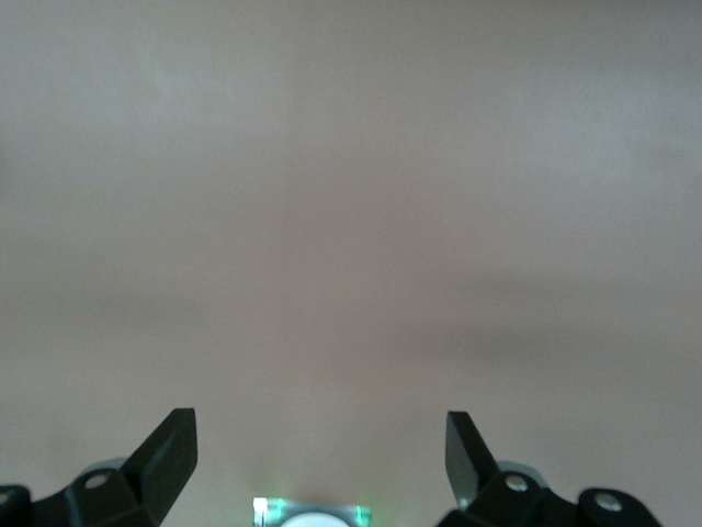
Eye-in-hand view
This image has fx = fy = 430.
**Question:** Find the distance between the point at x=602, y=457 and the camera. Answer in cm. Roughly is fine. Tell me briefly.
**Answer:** The z-distance from the camera to the point at x=602, y=457 is 68 cm.

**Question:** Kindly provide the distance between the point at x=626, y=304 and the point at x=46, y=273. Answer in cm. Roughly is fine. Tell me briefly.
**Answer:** The point at x=626, y=304 and the point at x=46, y=273 are 85 cm apart.

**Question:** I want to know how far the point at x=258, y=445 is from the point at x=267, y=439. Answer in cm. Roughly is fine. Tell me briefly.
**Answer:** From the point at x=258, y=445 to the point at x=267, y=439 it is 2 cm.

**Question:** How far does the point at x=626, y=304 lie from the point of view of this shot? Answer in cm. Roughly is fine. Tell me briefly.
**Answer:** The depth of the point at x=626, y=304 is 62 cm.

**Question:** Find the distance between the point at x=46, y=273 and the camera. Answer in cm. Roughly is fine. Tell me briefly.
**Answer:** In camera coordinates, the point at x=46, y=273 has a depth of 61 cm.

